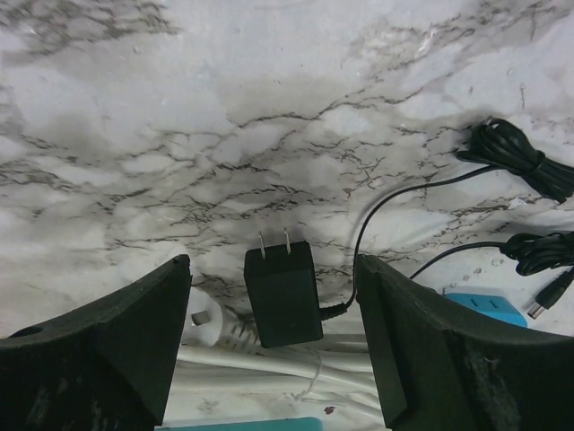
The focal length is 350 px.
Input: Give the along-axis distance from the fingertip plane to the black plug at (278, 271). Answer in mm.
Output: 10 mm.
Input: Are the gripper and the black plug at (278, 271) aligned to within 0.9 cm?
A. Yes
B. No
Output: B. No
